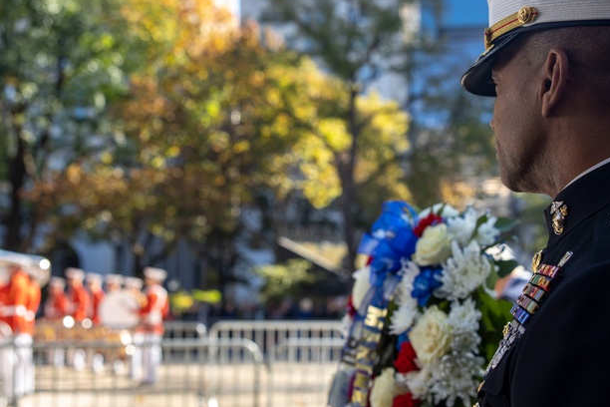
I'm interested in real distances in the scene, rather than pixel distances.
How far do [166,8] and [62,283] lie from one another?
13.8m

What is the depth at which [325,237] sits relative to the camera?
132ft

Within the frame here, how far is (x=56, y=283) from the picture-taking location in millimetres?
20457

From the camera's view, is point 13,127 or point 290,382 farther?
point 13,127

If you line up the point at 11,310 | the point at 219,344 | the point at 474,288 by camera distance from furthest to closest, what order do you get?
the point at 11,310, the point at 219,344, the point at 474,288

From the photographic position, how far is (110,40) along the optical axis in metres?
30.1

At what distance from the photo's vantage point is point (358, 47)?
1060 inches

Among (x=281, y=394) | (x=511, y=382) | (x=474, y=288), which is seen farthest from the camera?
(x=281, y=394)

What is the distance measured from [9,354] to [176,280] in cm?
3635

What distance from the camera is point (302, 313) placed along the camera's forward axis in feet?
96.5

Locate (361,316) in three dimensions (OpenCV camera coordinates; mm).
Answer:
(234, 470, 3894)

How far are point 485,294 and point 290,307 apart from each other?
92.7ft

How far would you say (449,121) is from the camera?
2733 centimetres

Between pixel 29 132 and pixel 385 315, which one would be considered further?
pixel 29 132

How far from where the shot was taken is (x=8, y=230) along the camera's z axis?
30.1 m

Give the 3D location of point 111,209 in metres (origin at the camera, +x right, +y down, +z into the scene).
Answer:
(-5.95, 0.20, 28.81)

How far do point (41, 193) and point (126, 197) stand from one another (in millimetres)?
2585

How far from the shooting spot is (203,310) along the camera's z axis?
95.8ft

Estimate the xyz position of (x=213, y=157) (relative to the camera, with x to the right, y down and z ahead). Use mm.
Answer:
(-2972, -1509, 30609)

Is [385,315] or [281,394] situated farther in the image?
[281,394]

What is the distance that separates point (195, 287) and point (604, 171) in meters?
49.5

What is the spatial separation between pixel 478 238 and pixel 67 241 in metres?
31.2

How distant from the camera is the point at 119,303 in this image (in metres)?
18.3
